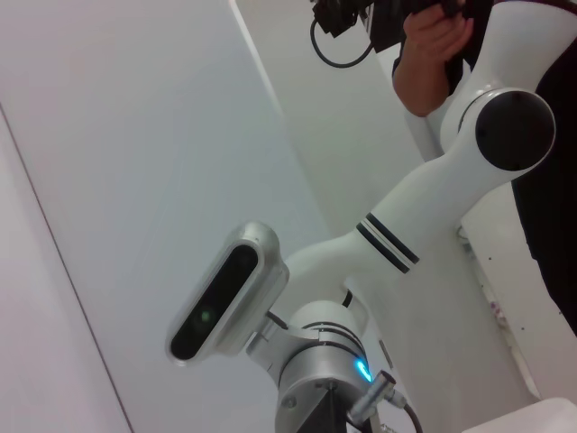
| the spot at pixel <384, 109> or the spot at pixel <86, 316> nearer camera | The spot at pixel <86, 316> |
| the spot at pixel <187, 105> or the spot at pixel <547, 372> nearer camera | The spot at pixel <187, 105> |
| the spot at pixel <521, 382> or the spot at pixel <138, 43> nearer camera | The spot at pixel <138, 43> |
| est. distance the spot at pixel <547, 372> to the spot at pixel <138, 43> | 1.76 m |
| distance from the spot at pixel <86, 316> to the spot at pixel <187, 105> | 0.34 m |
